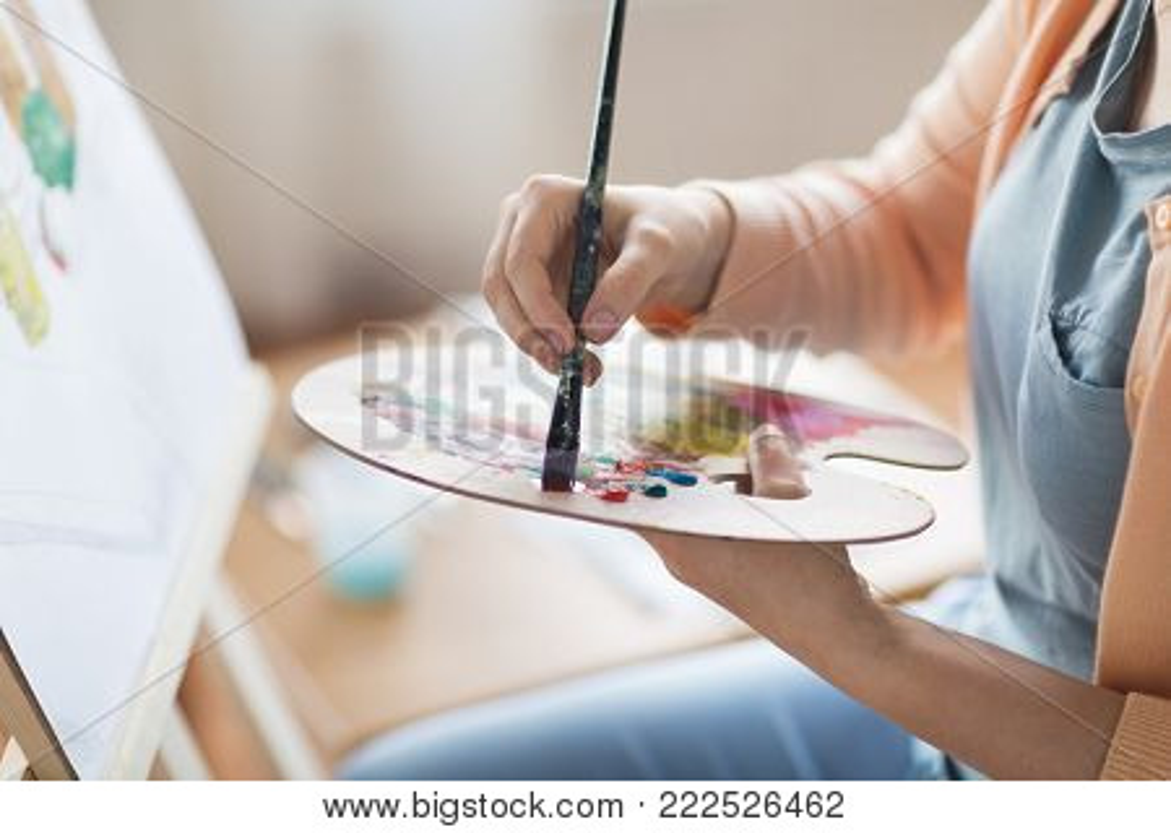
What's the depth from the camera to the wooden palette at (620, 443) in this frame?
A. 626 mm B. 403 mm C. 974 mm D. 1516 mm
C
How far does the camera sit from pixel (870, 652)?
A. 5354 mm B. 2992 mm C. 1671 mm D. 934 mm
D
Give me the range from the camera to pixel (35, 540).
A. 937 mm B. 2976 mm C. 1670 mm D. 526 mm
A
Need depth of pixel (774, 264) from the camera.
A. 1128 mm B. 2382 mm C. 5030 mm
A
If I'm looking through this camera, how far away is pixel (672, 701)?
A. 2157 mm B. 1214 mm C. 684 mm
B
